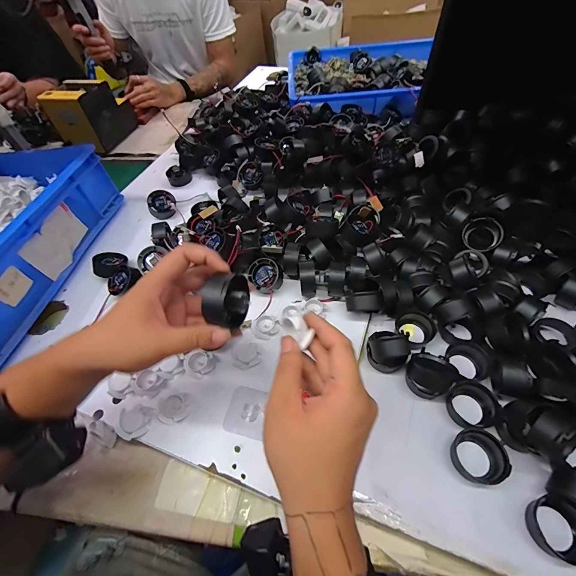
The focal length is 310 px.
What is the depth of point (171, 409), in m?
0.388
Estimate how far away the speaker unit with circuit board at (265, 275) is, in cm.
49.3
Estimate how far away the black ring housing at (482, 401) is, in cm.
37.3
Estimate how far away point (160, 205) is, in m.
0.615
